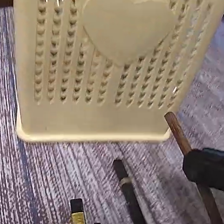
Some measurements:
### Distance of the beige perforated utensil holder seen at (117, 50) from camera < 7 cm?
no

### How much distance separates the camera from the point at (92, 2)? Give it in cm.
14 cm

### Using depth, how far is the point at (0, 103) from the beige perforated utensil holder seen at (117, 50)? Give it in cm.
13 cm

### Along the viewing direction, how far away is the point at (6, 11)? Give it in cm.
44 cm

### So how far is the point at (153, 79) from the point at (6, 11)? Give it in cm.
38 cm

